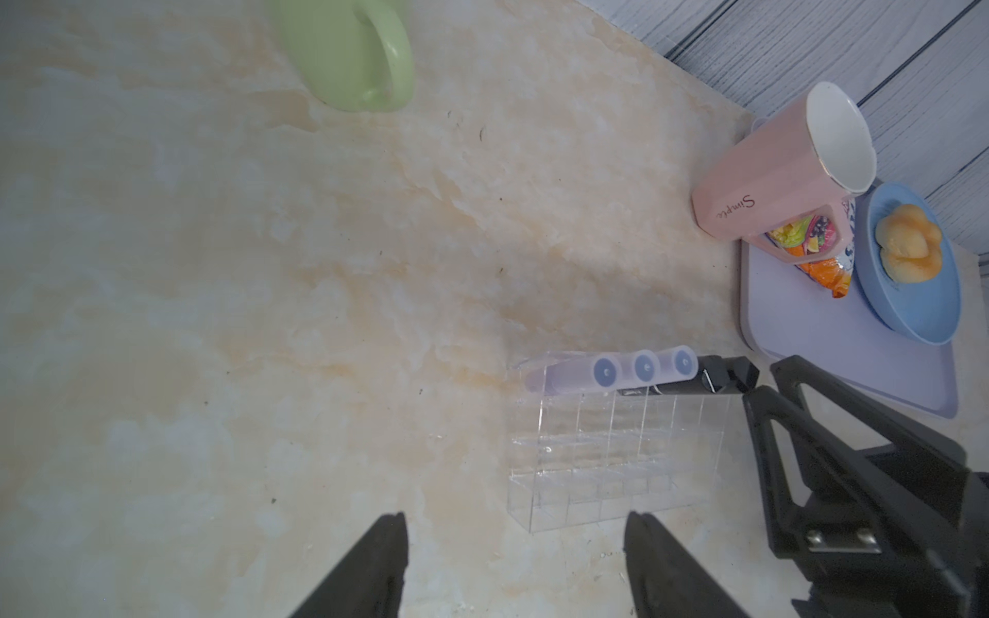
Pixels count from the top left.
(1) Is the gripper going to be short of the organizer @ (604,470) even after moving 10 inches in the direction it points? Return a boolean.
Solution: false
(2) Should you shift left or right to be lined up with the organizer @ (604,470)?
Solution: right
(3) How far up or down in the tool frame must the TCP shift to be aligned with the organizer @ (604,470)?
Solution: down: 4.7 inches
